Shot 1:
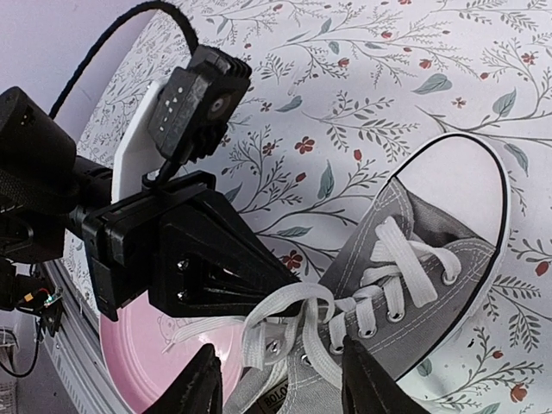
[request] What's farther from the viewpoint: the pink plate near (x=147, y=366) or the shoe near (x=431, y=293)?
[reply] pink plate
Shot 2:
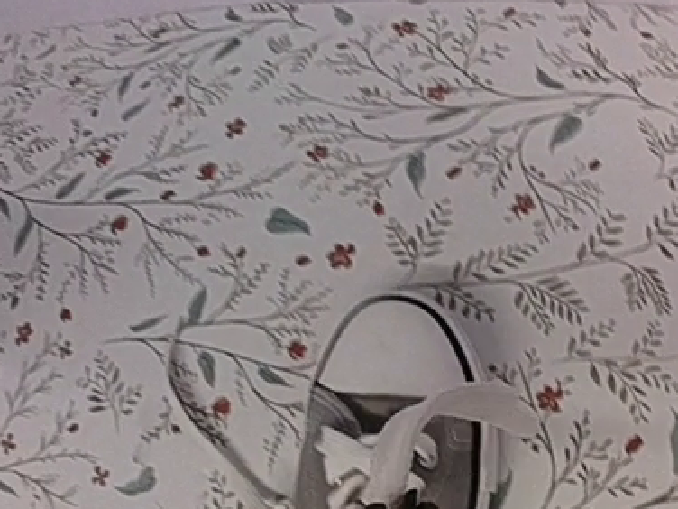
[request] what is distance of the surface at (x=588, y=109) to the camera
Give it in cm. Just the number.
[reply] 36
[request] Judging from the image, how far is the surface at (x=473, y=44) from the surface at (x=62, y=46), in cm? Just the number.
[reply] 42
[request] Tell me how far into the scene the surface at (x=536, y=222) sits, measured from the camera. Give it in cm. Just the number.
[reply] 33
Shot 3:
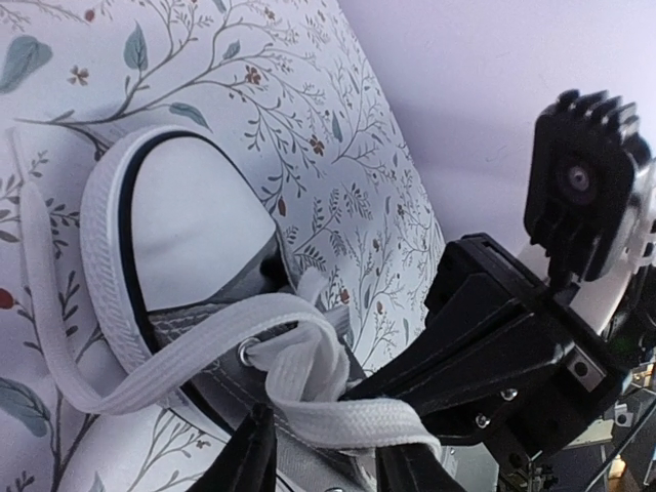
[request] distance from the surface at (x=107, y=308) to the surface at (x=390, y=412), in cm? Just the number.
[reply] 8
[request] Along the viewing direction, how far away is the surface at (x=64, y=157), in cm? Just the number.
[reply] 10
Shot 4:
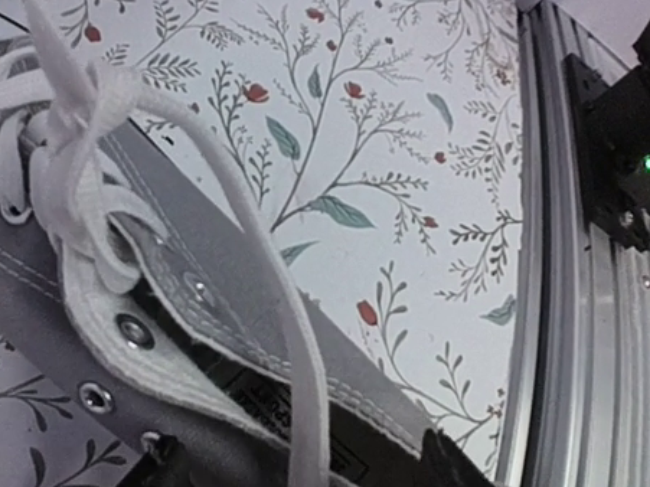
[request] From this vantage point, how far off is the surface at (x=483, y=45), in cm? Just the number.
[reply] 33
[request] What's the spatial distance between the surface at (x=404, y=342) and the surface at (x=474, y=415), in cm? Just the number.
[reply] 5
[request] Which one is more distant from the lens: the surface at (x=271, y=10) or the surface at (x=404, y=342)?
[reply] surface at (x=271, y=10)
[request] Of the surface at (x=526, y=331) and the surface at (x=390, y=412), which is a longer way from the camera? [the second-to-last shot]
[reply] surface at (x=526, y=331)
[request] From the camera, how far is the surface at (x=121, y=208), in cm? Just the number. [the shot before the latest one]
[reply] 9
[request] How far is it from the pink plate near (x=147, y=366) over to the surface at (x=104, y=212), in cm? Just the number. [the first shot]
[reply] 21
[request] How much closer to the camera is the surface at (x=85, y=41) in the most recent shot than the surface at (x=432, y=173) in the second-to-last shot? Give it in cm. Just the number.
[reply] 36
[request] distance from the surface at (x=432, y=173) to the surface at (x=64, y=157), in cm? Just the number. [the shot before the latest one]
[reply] 52
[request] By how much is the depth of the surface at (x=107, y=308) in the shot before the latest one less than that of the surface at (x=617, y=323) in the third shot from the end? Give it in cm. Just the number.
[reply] 20
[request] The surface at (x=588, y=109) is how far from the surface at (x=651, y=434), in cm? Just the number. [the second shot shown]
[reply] 20
